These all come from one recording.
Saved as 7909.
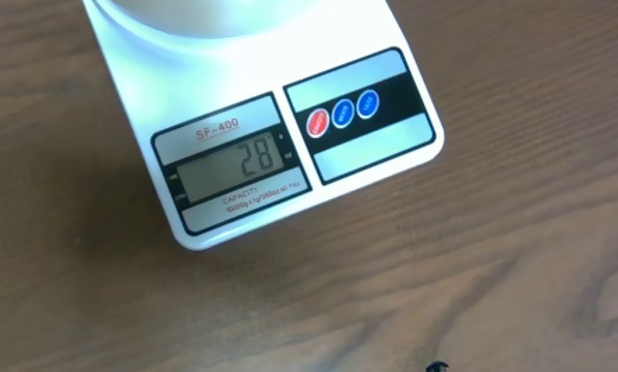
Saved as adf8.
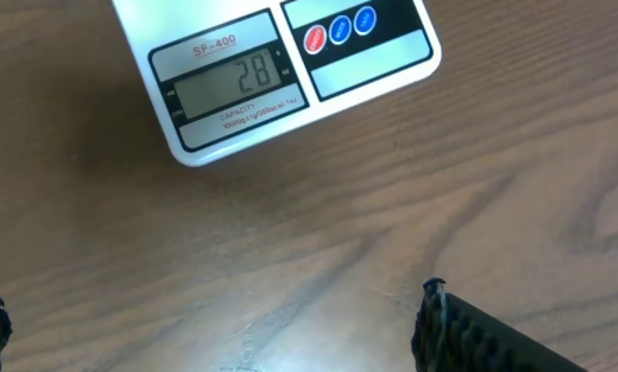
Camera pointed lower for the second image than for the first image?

yes

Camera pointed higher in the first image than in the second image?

yes

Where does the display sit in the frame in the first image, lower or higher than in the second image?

lower

